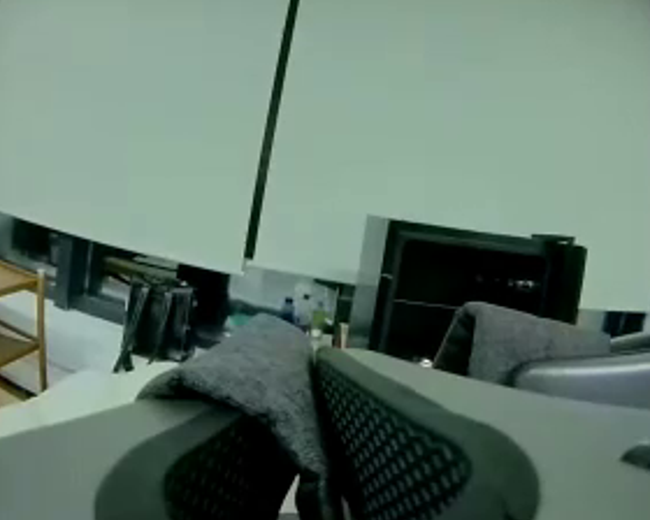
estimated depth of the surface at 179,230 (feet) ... 4.0
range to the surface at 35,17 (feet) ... 3.6
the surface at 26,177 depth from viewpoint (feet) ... 4.0
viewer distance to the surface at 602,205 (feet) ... 3.9
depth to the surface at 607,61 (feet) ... 3.6
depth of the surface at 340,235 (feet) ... 4.0
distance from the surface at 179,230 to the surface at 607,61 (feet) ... 6.2
